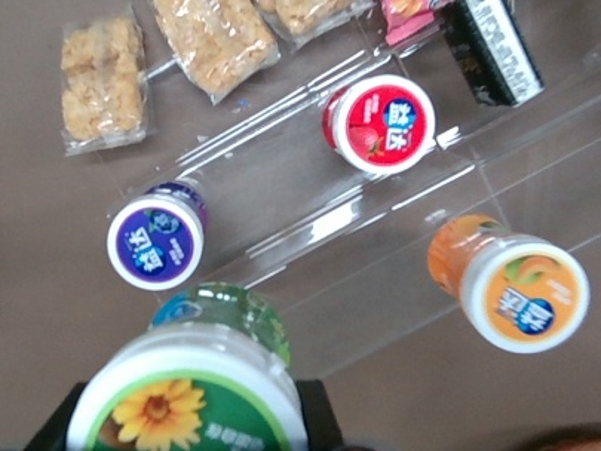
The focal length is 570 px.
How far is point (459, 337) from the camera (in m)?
0.51
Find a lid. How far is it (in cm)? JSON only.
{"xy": [186, 442], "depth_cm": 11.9}
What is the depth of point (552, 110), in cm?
47.3
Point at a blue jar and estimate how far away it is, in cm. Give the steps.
Position in the image: (156, 239)
Endpoints: (107, 251), (204, 229)
Size in pixels = sqrt((204 - 107)**2 + (251 - 229)**2) = 99 px
Real size ~ 5.8 cm
Depth = focal length * real size / size in pixels = 570 * 5.8 / 99 = 33.4 cm
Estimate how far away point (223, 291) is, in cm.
19.1
